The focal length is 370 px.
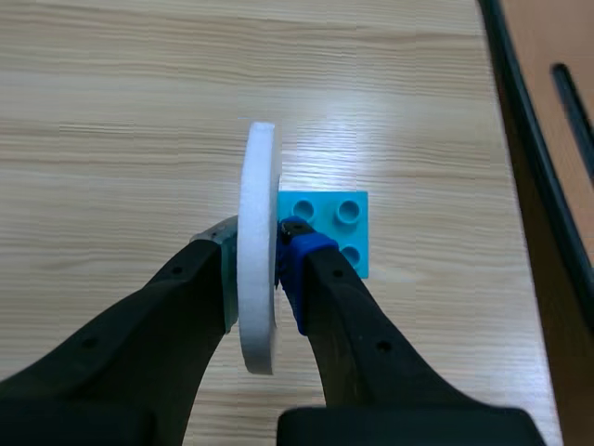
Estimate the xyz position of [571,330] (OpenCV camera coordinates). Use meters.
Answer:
(0.215, 0.087, 0.286)

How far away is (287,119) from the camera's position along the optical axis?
31.6 cm

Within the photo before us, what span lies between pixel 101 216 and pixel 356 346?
0.269 metres

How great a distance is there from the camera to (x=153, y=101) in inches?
12.20

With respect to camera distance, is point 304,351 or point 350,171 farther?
point 350,171

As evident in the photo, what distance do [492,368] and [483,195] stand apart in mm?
138

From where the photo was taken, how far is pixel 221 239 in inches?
4.02

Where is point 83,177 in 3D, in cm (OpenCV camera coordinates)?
(-17.3, -3.5, 28.4)

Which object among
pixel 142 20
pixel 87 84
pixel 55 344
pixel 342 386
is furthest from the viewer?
pixel 142 20

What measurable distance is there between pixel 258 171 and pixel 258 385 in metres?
0.201

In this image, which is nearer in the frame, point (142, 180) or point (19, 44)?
point (142, 180)

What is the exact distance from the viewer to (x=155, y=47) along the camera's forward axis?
32.7 centimetres

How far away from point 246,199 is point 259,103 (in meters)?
0.251

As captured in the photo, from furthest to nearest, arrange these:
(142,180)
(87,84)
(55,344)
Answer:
(87,84) > (142,180) > (55,344)

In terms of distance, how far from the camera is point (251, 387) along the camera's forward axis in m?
0.248

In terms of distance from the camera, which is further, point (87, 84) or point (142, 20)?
point (142, 20)

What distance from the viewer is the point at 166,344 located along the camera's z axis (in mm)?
75

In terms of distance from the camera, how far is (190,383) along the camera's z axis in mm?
89

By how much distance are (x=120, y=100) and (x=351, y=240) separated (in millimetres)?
269

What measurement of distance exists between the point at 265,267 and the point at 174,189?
0.742 feet

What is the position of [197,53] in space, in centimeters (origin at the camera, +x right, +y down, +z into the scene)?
(-9.6, -15.4, 32.9)

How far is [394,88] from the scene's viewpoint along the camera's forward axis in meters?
0.336

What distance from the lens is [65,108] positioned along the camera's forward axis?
301 millimetres
